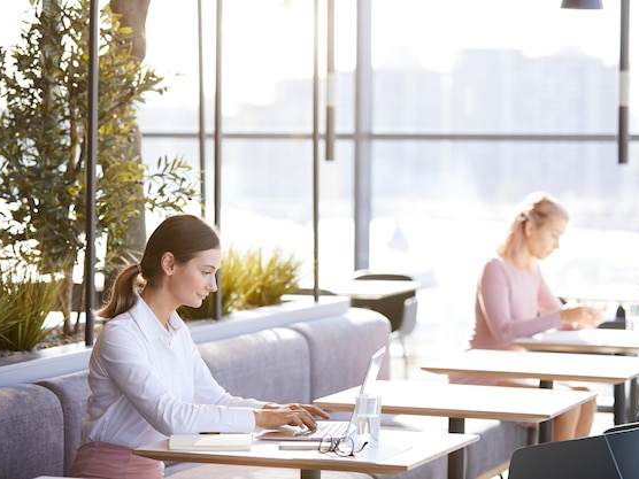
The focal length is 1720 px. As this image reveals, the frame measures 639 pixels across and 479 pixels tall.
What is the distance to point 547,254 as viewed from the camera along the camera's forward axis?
8.24 m

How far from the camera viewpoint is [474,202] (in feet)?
46.5

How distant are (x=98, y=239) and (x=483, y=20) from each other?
24.4ft

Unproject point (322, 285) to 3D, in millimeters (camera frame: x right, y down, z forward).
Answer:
(20, 322, 12083)

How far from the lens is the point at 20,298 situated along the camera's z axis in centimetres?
586

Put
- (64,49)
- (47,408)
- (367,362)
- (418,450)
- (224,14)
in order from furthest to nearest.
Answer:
(224,14), (367,362), (64,49), (47,408), (418,450)

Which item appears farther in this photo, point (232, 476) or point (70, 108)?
point (70, 108)

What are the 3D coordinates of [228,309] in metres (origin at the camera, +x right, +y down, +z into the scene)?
(-0.41, 0.31, 7.70)

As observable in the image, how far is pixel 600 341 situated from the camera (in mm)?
7714

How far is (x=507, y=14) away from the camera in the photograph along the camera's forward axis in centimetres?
1383

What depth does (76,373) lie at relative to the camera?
563 centimetres

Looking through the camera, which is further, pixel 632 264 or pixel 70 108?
pixel 632 264

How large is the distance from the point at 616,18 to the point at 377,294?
11.8ft

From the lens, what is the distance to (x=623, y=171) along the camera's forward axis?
13543mm

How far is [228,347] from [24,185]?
103 cm

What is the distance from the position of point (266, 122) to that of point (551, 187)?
2407 mm

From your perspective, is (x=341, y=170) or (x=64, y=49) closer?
(x=64, y=49)

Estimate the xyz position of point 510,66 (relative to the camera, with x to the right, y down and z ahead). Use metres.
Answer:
(1.54, -1.40, 13.88)

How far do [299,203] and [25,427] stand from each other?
934 cm

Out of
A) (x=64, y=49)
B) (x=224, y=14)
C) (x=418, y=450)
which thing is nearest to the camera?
(x=418, y=450)

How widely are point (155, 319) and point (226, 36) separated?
8994 mm

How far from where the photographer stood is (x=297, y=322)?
8223mm

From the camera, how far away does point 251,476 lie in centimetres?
573
